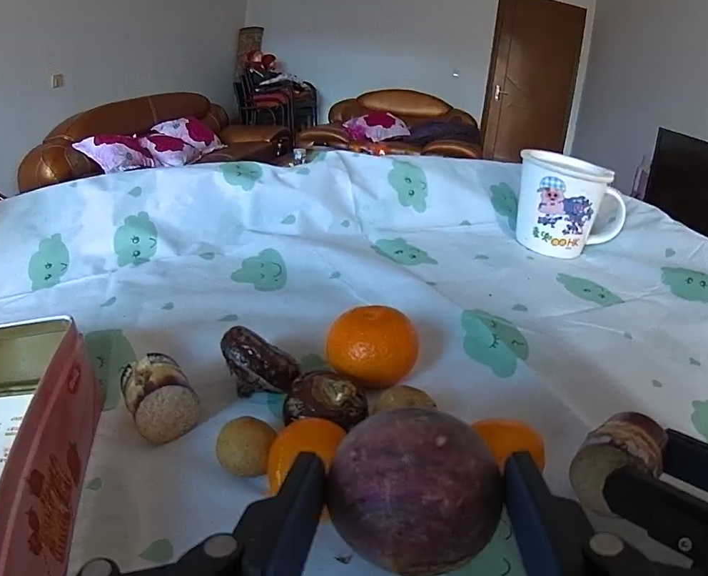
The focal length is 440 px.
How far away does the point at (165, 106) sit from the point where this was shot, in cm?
294

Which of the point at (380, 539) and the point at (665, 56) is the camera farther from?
point at (665, 56)

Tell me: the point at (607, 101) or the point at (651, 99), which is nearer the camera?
point at (651, 99)

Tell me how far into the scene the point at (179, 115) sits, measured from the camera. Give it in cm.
304

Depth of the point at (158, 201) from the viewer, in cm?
39

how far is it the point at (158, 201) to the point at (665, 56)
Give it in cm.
310

